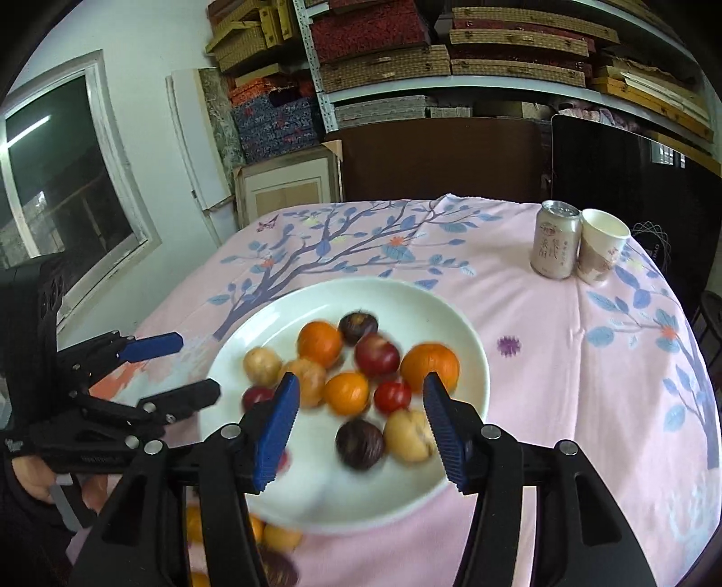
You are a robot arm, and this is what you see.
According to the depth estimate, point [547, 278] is 30.5 cm from the camera.
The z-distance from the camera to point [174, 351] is 19.6 cm.
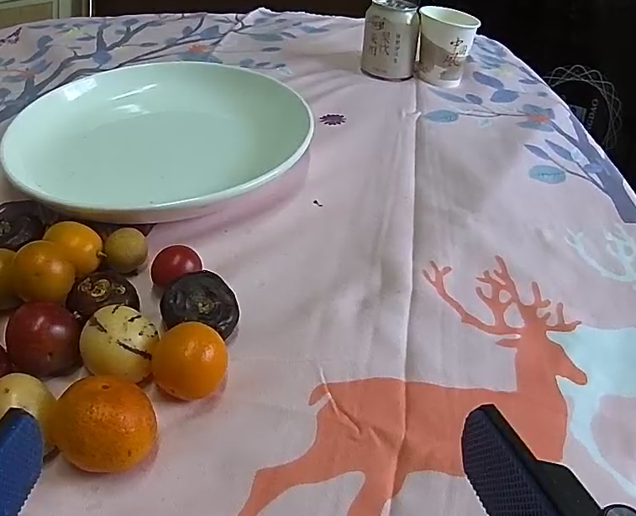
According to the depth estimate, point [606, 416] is 24.7 cm from the camera.
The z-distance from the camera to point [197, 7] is 123.3 cm.
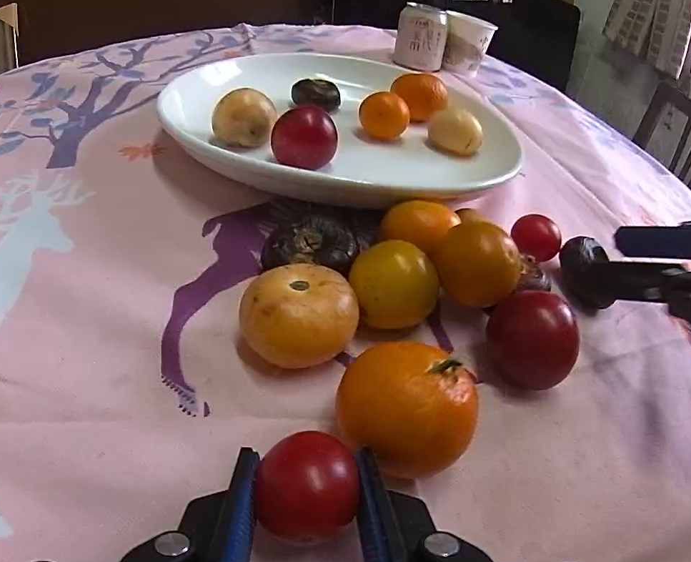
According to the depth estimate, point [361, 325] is 18.3 cm from the camera.
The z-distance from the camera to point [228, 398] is 14.9 cm.
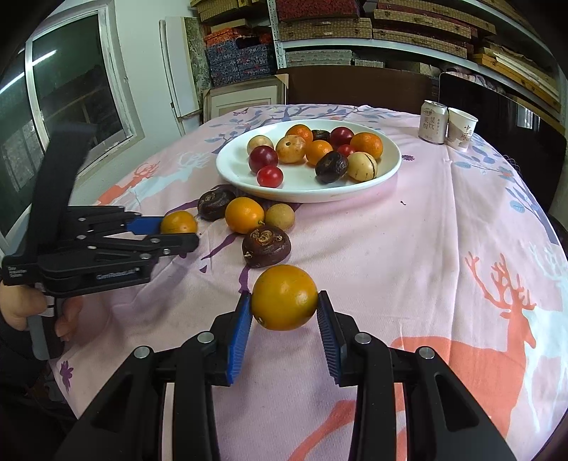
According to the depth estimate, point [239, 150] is 32.4 cm from the camera.
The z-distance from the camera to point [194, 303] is 16.5 cm.
